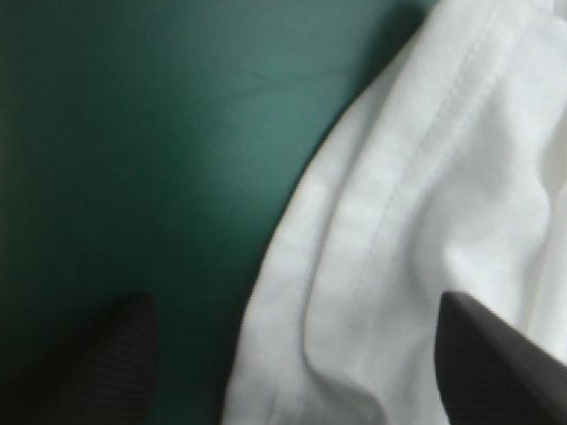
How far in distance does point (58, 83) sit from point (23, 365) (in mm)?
61

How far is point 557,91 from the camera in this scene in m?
0.119

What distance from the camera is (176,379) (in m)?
0.128

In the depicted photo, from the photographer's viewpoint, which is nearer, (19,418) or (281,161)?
(19,418)

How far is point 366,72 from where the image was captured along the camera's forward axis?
0.411ft

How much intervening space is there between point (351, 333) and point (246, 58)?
7.0 centimetres

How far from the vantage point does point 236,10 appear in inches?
4.56

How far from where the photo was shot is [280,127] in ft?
0.402

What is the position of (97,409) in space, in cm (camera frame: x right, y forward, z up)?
(-3.1, 9.1, -3.3)

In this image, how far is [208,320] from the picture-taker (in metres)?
0.127

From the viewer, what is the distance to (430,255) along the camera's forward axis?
0.128 m

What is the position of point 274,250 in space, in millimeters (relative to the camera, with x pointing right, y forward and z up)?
(-2, 126, -9)

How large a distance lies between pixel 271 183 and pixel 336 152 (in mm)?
17

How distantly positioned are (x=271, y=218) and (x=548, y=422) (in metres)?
0.071

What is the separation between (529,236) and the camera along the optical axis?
0.126m

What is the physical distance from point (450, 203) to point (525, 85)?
31 mm

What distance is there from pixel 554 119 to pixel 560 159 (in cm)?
1.0

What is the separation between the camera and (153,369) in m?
0.119

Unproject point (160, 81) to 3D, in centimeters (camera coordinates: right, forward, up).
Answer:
(-2.7, 11.5, 2.9)

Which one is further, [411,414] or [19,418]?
[411,414]
